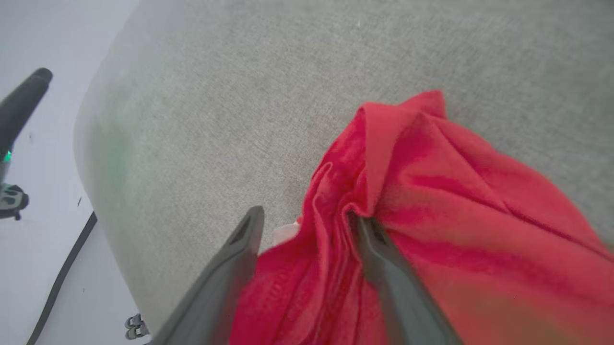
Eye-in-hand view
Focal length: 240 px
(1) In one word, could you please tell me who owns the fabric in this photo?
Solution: Unknown
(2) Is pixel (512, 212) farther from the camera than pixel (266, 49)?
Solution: no
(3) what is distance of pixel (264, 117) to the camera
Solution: The camera is 15.3 cm from pixel (264, 117).
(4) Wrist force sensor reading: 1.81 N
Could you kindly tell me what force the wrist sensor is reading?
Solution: 1.81 N
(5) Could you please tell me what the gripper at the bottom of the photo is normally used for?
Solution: Grasping and holding objects
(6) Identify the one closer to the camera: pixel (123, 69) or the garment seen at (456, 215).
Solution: The closer one is the garment seen at (456, 215).
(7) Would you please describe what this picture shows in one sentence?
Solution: A gripper with two dark fingers is at a crumpled piece of red fabric lying on a grey surface, with a white area and a dark cable off to the left.
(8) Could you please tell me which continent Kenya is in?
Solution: Africa
